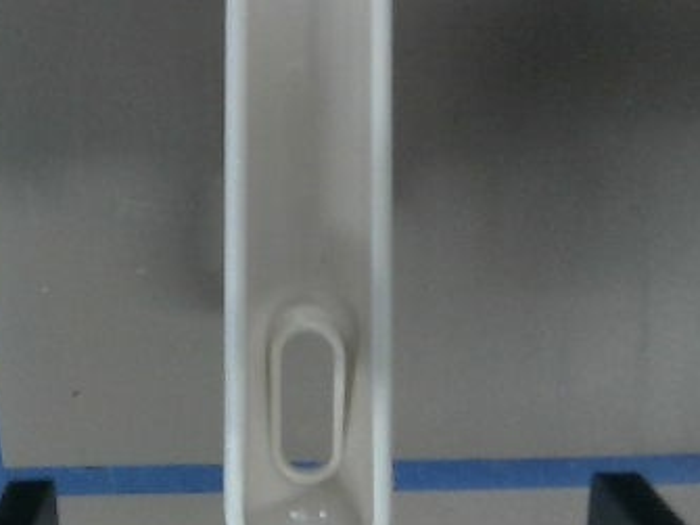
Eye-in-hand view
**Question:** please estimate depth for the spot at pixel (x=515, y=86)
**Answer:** 10.0 inches

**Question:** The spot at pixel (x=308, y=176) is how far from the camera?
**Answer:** 7.3 inches

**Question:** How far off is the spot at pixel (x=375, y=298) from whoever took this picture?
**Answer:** 7.0 inches

